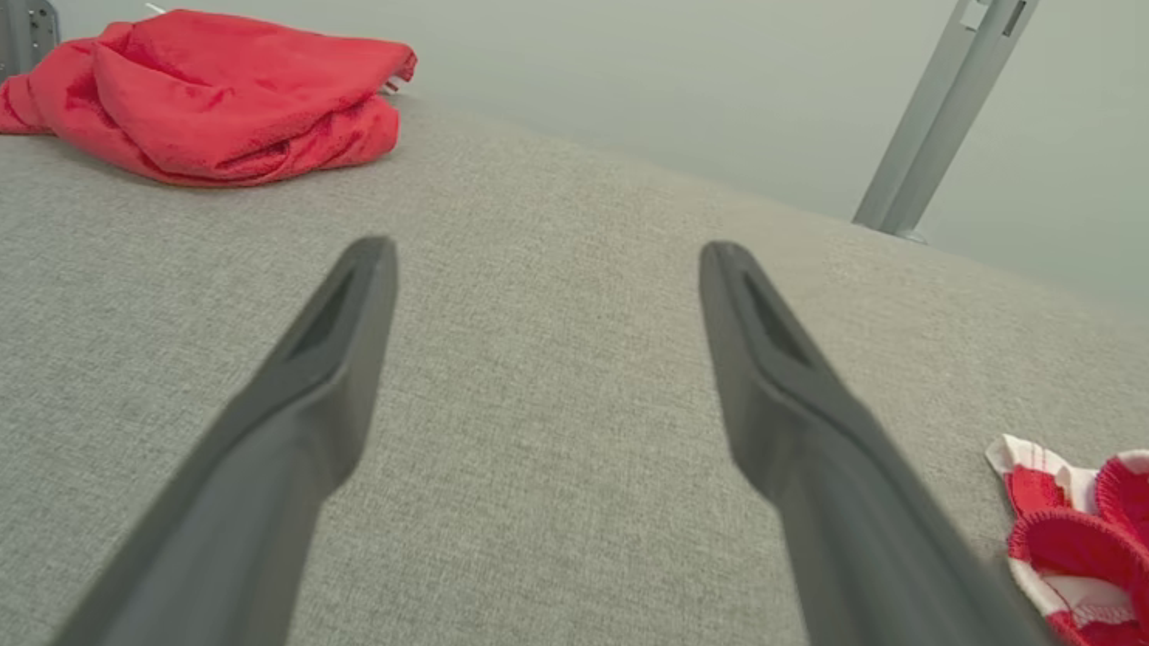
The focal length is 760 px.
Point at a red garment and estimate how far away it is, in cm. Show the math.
Position in the image: (205, 98)
Edges: (32, 71), (397, 131)
Size in the image = √((397 - 32)² + (131 - 71)²) = 370 px
Actual size ≈ 19.1 cm
Distance from the camera = focal length × actual size / size in the image = 760 × 19.1 / 370 = 39.2 cm
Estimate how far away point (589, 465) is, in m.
0.27
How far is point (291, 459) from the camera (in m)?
0.07
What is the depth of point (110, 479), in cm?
23.0
